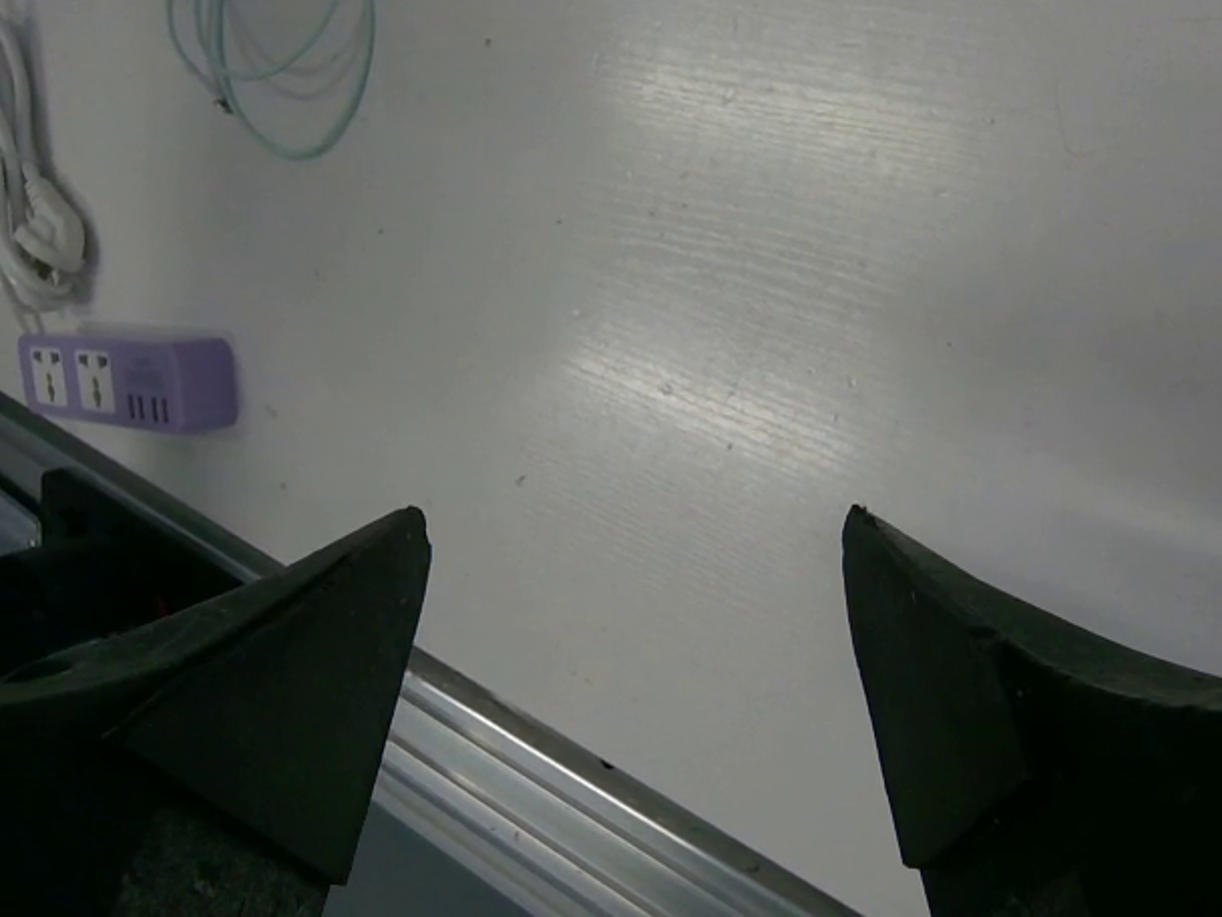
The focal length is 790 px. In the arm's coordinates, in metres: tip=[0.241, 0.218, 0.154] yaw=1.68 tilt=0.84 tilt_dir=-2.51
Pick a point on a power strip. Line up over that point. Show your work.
Power strip: at (171, 385)
Spot straight below the gripper: (849, 419)
Gap right in the picture ≈ -0.341 m
Gap up in the picture ≈ -0.004 m
Picture right, in the arm's axes = (cos(yaw), sin(yaw)) = (cos(1.68), sin(1.68)) = (-0.109, 0.994)
Picture up, in the arm's axes = (-sin(yaw), cos(yaw)) = (-0.994, -0.109)
Move = gap right × picture right + gap up × picture up = -0.341 × (-0.109, 0.994) + (-0.004) × (-0.994, -0.109) = (0.041, -0.339) m
Goal = tip + move = (0.241, 0.218) + (0.041, -0.339) = (0.282, -0.121) m
Length of the move = √(0.041² + (-0.339)²) = 0.341 m
Lined up before the move (within 0.02 m)? 0.341 ≥ 0.02, so no
